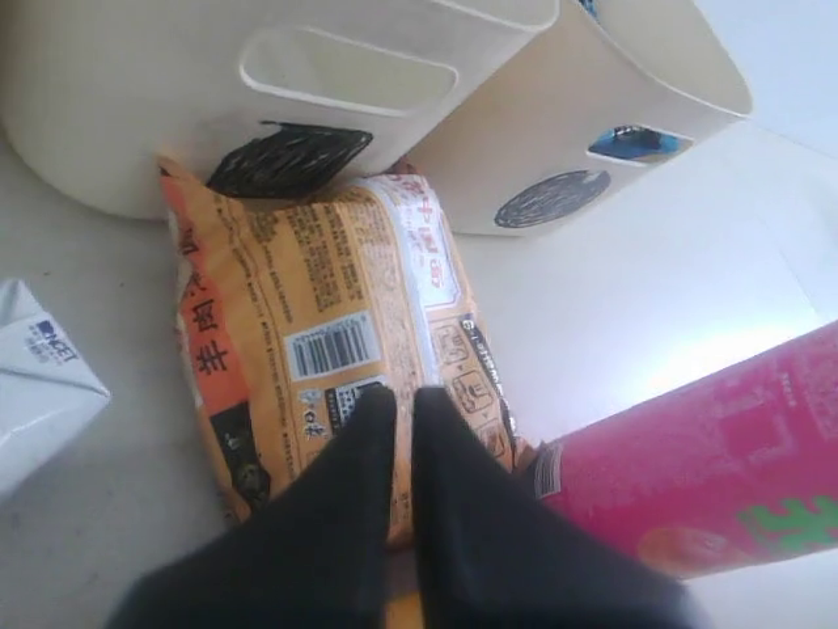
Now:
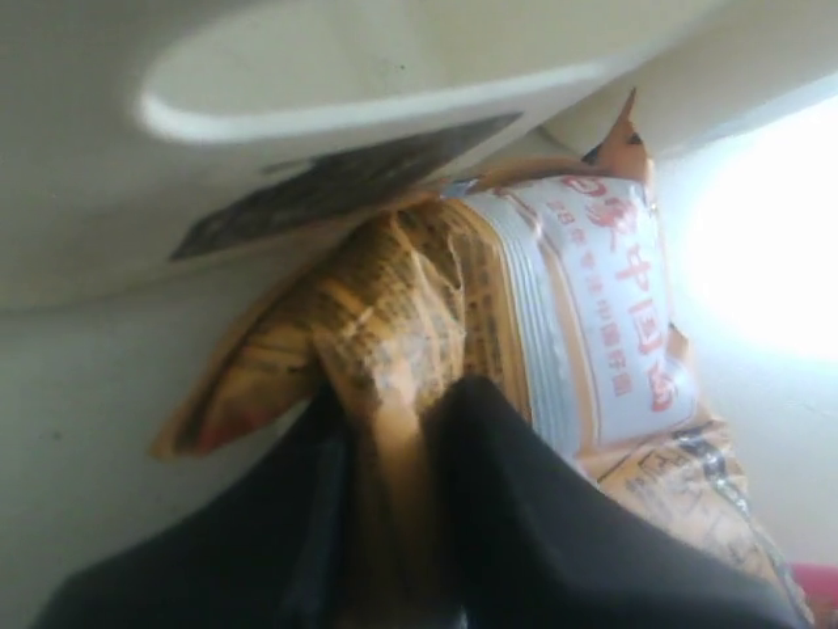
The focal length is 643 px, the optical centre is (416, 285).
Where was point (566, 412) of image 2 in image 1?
[400, 281]
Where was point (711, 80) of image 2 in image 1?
[503, 176]
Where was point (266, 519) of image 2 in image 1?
on the gripper
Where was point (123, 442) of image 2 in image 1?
[158, 303]
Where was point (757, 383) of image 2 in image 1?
[558, 386]
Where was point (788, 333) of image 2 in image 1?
[584, 365]
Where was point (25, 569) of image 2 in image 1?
[100, 347]
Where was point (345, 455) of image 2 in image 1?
on the gripper
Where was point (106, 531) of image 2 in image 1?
[144, 342]
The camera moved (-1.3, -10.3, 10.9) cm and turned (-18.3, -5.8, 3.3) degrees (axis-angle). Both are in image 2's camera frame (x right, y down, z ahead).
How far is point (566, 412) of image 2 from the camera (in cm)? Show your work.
In image 1: (400, 281)
Lens distortion: small
With the camera's turn undone = (400, 281) rotated by (18.3, 5.8, -3.3) degrees = (460, 67)
Shift in y = 67 - 412 = -345 px
Pixels from centre = 67 - 285 = -218 px
Depth = (focal length * move down - pixels from centre * move ahead) / shift = (643 * (-10.3) - (-218) * 10.9) / (-345) = (-6622.9 - (-2376.2)) / (-345) = -4246.7 / (-345) = 12.3 cm
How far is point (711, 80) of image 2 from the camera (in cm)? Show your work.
In image 1: (503, 176)
Lens distortion: small
With the camera's turn undone = (503, 176) rotated by (18.3, 5.8, -3.3) degrees = (572, -69)
Shift in y = -69 - 80 = -149 px
Pixels from centre = -69 - 285 = -354 px
Depth = (focal length * move down - pixels from centre * move ahead) / shift = (643 * (-10.3) - (-354) * 10.9) / (-149) = (-6622.9 - (-3858.6)) / (-149) = -2764.3 / (-149) = 18.6 cm
